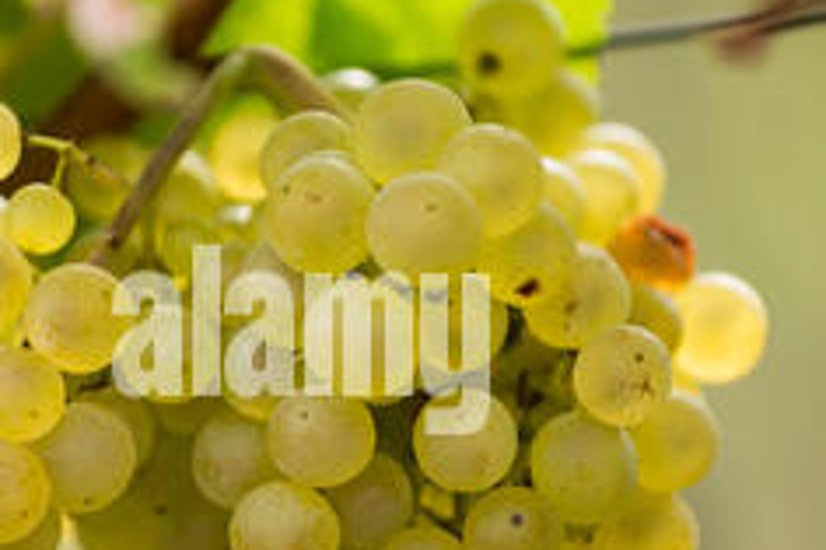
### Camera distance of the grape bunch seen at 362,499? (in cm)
That's 35.4 cm.

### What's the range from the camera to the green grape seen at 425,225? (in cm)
Approximately 33.6 cm.

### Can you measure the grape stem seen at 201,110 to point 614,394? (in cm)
Roughly 6.3 cm.

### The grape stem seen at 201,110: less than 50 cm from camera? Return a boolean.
true

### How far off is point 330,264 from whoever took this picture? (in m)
It's roughly 0.345 m from the lens.

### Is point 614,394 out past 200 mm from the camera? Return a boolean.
true

